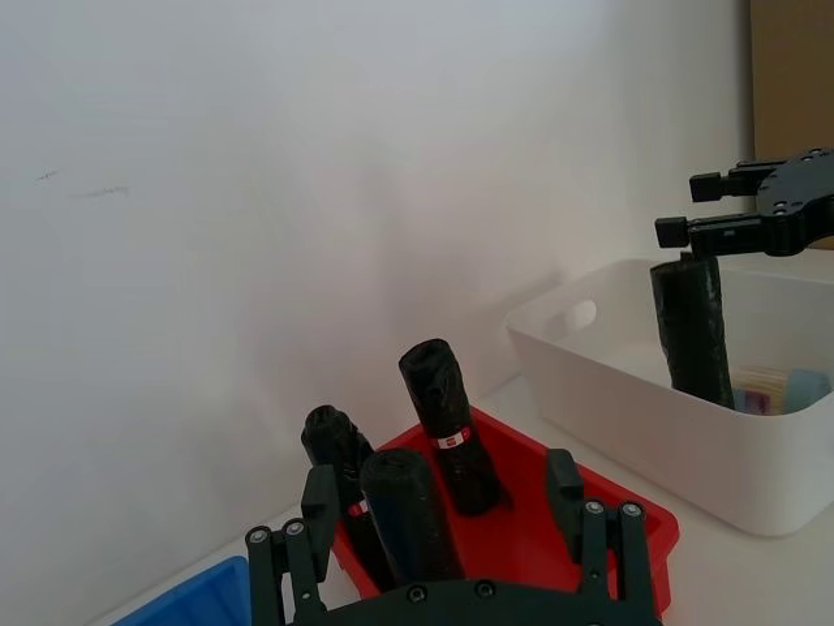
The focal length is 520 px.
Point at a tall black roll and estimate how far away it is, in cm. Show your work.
Location: (430, 368)
Endpoints: (428, 436), (471, 420)
Size in pixels = √((471 - 428)² + (436 - 420)²) = 46 px
Actual size ≈ 3.7 cm
Distance = focal length × actual size / size in pixels = 520 × 3.7 / 46 = 41.8 cm
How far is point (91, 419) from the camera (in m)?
0.438
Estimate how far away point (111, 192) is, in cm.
41.8
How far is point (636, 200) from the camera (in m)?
0.707
